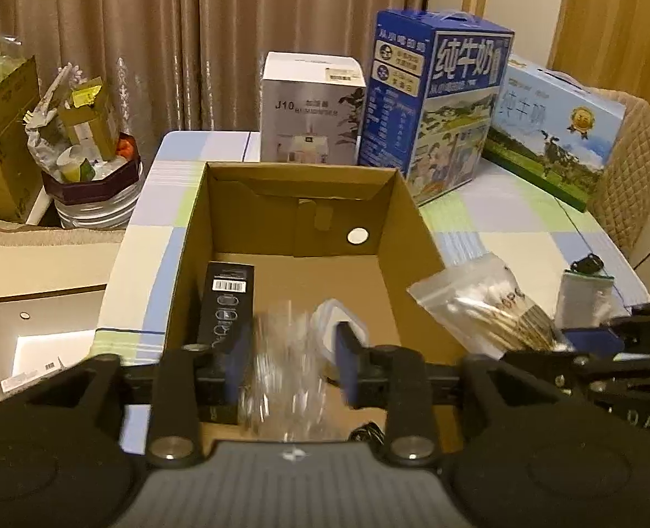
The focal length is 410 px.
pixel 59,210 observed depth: 102cm
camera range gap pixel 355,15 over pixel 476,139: 70cm
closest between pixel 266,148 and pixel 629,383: pixel 629,383
